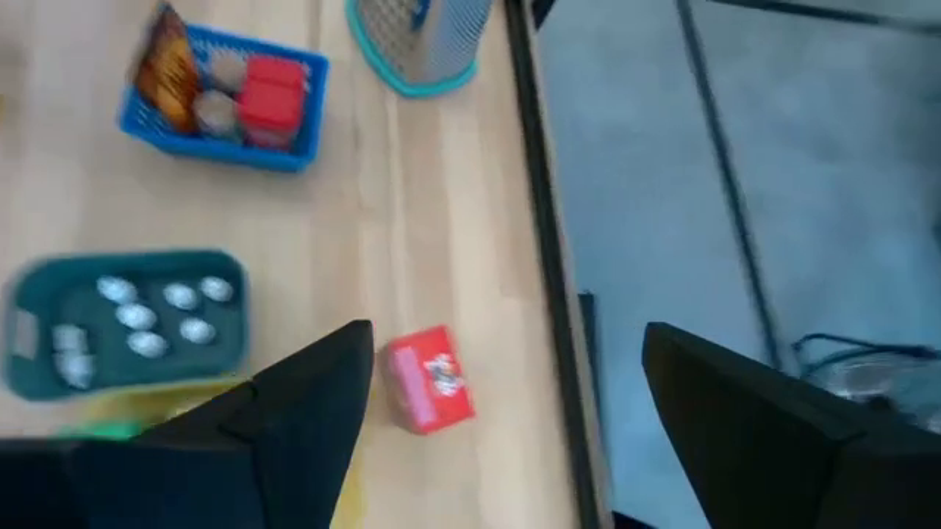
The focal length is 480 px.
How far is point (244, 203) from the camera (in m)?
0.453
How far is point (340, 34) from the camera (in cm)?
52.5
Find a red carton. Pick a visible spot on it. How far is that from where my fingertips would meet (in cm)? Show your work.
Where the fingertips would meet: at (514, 344), depth: about 10.9 cm
Red carton: at (430, 388), depth: about 34.1 cm
Forward = object depth - fingertip depth = 34.1 - 10.9 = 23.2 cm
Right of the fingertips: about -3.8 cm
Down from the fingertips: about 7.1 cm
Total distance = sqrt(forward^2 + right^2 + down^2) = sqrt(23.2^2 + (-3.8)^2 + 7.1^2) = 24.6 cm
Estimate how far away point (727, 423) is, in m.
0.077
